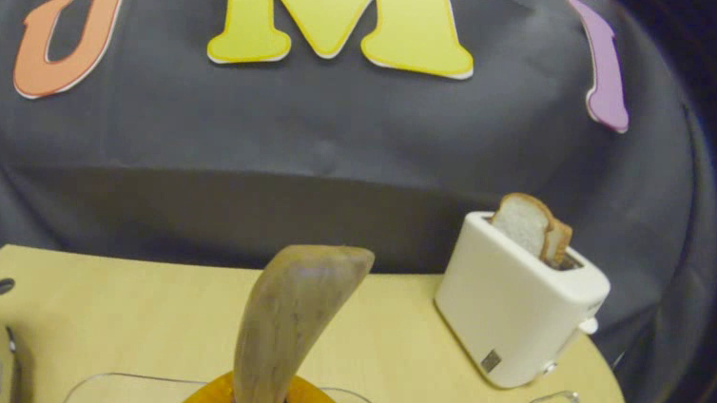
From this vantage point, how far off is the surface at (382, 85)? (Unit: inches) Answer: 15.3 inches.
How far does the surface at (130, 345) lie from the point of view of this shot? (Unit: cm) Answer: 24.5 centimeters.
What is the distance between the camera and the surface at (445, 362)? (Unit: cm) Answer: 32.1 centimeters.
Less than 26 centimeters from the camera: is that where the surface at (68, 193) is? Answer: No.
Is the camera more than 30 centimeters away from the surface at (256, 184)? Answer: Yes.
